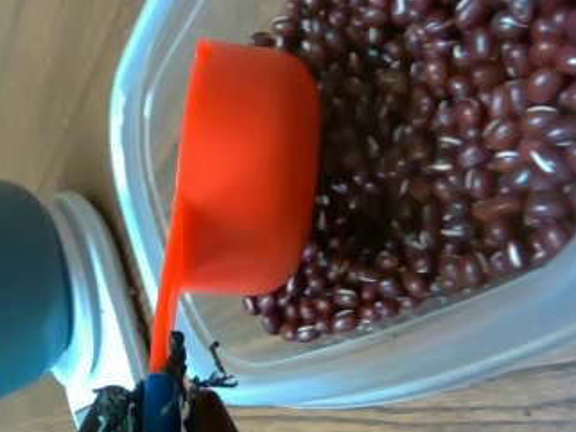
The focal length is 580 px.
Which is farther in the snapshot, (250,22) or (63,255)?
(63,255)

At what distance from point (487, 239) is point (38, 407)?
0.661m

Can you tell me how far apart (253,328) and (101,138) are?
25.9 cm

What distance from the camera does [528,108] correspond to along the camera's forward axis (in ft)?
0.399

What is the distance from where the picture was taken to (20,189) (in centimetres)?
37.1

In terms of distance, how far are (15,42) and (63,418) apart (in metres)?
0.388

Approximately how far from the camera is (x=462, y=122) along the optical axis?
0.129m

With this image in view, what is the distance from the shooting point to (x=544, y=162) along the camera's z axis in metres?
0.118

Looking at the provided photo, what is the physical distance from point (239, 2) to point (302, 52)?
0.90 inches

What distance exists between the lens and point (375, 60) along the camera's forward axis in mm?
147

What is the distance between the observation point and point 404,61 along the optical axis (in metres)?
0.141

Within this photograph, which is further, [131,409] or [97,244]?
[97,244]

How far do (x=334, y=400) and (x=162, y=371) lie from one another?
58 millimetres

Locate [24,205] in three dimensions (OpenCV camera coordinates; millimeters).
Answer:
(-172, -7, 358)

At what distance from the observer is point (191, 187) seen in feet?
0.380

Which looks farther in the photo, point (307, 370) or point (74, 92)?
point (74, 92)

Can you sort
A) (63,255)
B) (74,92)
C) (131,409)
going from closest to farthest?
(131,409) → (63,255) → (74,92)

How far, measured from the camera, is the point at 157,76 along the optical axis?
0.183 m

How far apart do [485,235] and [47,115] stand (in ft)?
1.475

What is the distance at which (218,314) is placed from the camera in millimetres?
187

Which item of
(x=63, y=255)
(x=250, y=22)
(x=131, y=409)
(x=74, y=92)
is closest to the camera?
(x=131, y=409)

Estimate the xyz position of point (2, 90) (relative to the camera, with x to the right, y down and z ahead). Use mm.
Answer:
(-320, -142, 608)

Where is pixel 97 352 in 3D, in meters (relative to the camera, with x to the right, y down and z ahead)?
(-0.129, 0.093, 0.381)
